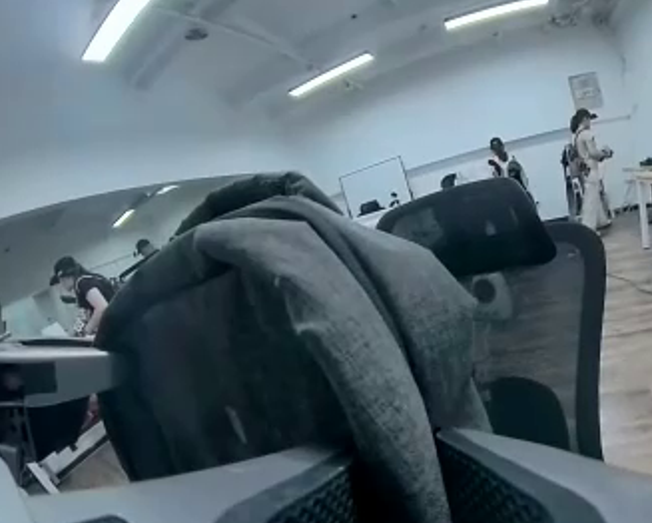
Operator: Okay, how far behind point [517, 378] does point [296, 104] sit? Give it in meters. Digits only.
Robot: 5.27
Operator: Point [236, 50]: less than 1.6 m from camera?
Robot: no
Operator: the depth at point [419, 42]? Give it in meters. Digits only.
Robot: 4.09
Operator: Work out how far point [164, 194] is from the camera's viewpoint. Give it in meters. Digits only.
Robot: 6.52
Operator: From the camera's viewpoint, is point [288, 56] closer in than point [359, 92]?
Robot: yes
